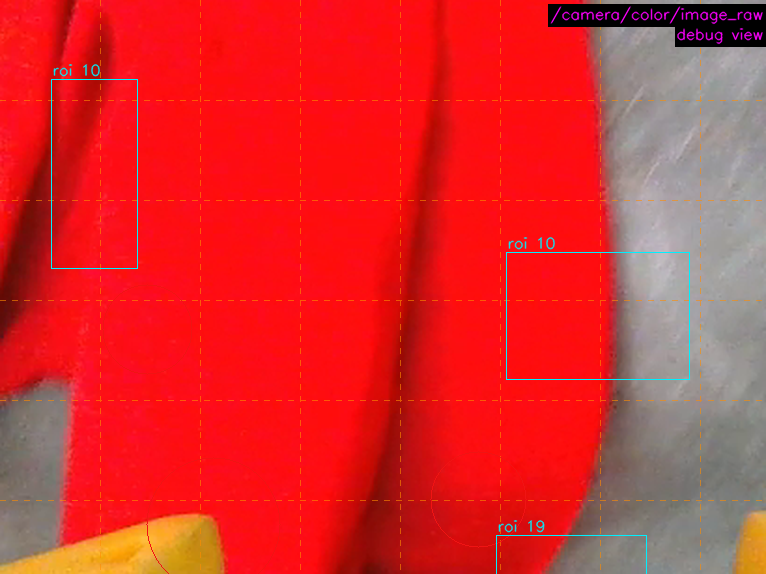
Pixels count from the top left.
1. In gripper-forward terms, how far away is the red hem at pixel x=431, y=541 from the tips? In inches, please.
Projected onto the approach axis, the distance from the fingertips to the red hem at pixel x=431, y=541 comes to 3 inches.
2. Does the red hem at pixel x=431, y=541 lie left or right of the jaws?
The red hem at pixel x=431, y=541 lies to the gripper's left.
